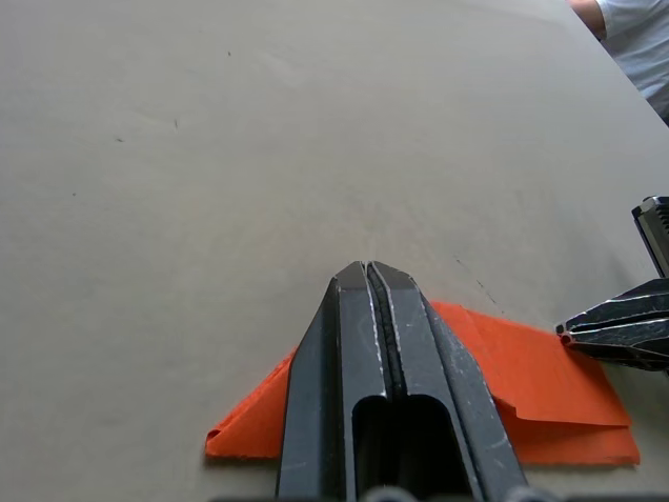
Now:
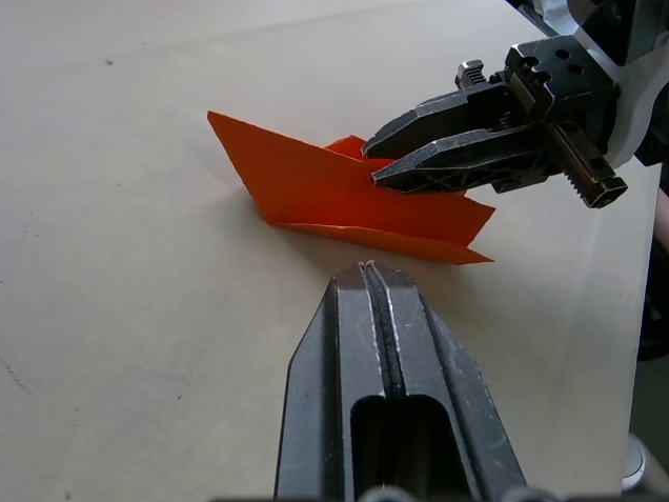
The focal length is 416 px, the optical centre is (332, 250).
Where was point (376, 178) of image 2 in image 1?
moved
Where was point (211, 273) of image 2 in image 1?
[215, 338]
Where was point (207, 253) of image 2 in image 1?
[216, 295]
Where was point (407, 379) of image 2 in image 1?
on the gripper
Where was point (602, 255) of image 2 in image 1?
out of view
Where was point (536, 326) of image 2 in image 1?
out of view
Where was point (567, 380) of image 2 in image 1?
out of view
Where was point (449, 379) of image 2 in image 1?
on the gripper
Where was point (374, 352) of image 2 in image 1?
on the gripper
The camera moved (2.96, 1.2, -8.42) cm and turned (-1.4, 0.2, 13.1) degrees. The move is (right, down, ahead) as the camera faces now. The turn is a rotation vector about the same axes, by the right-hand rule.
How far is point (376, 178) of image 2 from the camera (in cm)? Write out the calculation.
Same point in image 1: it moved, so can't triangulate
Depth ≈ 18.9 cm
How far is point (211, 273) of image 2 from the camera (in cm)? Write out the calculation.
Same point in image 1: (215, 338)
Lens distortion: small
Corrected for the turn = (215, 338) rotated by (1.4, -0.2, -13.1) degrees = (236, 352)
Parallax in y = 352 − 273 = 79 px
Pixels from centre = 352 − 250 = 102 px
Depth = (focal length × move down − pixels from centre × move ahead) ÷ parallax = (416 × 1.2 − 102 × (-8.42)) ÷ 79 = (499.2 − (-858.84)) ÷ 79 = 1358.04 ÷ 79 = 17.2 cm
